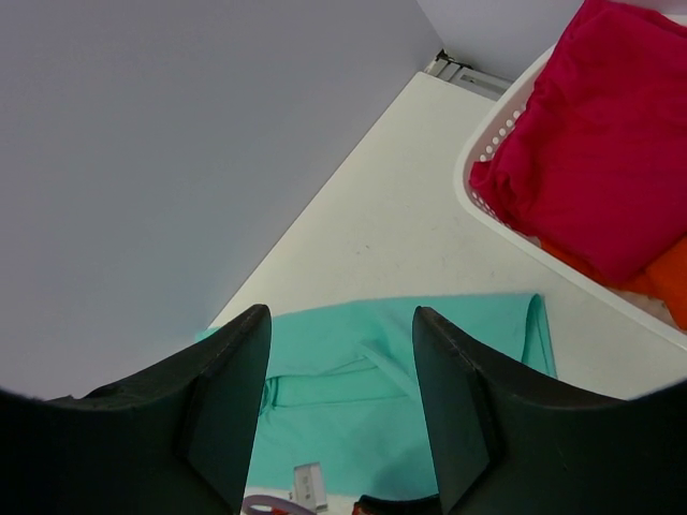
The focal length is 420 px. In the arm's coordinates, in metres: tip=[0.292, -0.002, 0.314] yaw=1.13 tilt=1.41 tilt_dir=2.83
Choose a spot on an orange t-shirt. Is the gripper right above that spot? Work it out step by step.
Orange t-shirt: at (671, 274)
Going straight down, the gripper lands at: (572, 410)
Offset right in the image ≈ 0.102 m
Offset up in the image ≈ 0.084 m
Image right, in the arm's axes = (cos(yaw), sin(yaw)) = (cos(1.13), sin(1.13)) = (0.427, 0.904)
Image up, in the arm's axes = (-sin(yaw), cos(yaw)) = (-0.904, 0.427)
Move = offset right · image right + offset up · image up = 0.102 · (0.427, 0.904) + 0.084 · (-0.904, 0.427) = (-0.032, 0.128) m
Target = tip + move = (0.292, -0.002) + (-0.032, 0.128) = (0.260, 0.126) m
Distance to move = √((-0.032)² + 0.128²) = 0.132 m
Lined up (within 0.02 m)? 0.132 ≥ 0.02, so no
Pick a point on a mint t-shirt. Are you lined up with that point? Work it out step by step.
Mint t-shirt: at (365, 429)
Going straight down, the gripper lands at: (572, 410)
Offset right in the image ≈ -0.221 m
Offset up in the image ≈ 0.002 m
Image right, in the arm's axes = (cos(yaw), sin(yaw)) = (cos(1.13), sin(1.13)) = (0.427, 0.904)
Image up, in the arm's axes = (-sin(yaw), cos(yaw)) = (-0.904, 0.427)
Move = offset right · image right + offset up · image up = -0.221 · (0.427, 0.904) + 0.002 · (-0.904, 0.427) = (-0.096, -0.199) m
Target = tip + move = (0.292, -0.002) + (-0.096, -0.199) = (0.196, -0.201) m
Distance to move = √((-0.096)² + (-0.199)²) = 0.221 m
Lined up (within 0.02 m)? 0.221 ≥ 0.02, so no
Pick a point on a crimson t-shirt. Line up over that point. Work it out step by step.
Crimson t-shirt: at (601, 140)
Going straight down, the gripper lands at: (572, 410)
Offset right in the image ≈ 0.092 m
Offset up in the image ≈ 0.211 m
Image right, in the arm's axes = (cos(yaw), sin(yaw)) = (cos(1.13), sin(1.13)) = (0.427, 0.904)
Image up, in the arm's axes = (-sin(yaw), cos(yaw)) = (-0.904, 0.427)
Move = offset right · image right + offset up · image up = 0.092 · (0.427, 0.904) + 0.211 · (-0.904, 0.427) = (-0.151, 0.173) m
Target = tip + move = (0.292, -0.002) + (-0.151, 0.173) = (0.141, 0.171) m
Distance to move = √((-0.151)² + 0.173²) = 0.230 m
Already lined up (within 0.02 m)? 0.230 ≥ 0.02, so no
